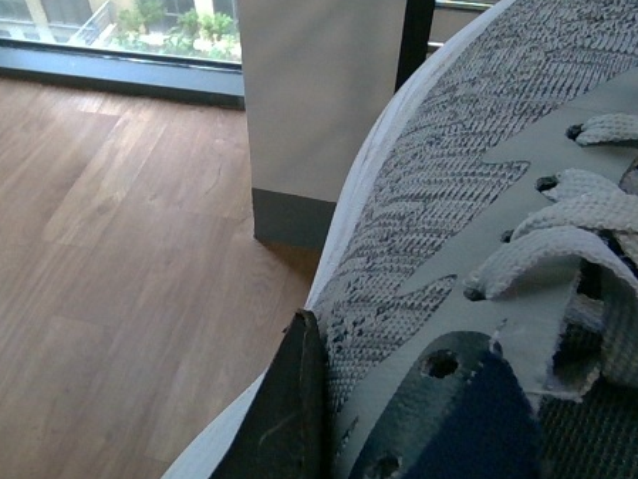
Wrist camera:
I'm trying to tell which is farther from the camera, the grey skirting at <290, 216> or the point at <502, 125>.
The farther one is the grey skirting at <290, 216>.

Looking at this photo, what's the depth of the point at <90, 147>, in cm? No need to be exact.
106 cm from the camera.

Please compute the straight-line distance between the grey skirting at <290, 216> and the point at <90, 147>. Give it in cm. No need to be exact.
I'd say 48 cm.

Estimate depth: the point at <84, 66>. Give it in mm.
It's roughly 1211 mm from the lens.

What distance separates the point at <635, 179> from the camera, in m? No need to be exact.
About 0.09 m.

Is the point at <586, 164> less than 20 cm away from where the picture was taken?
Yes

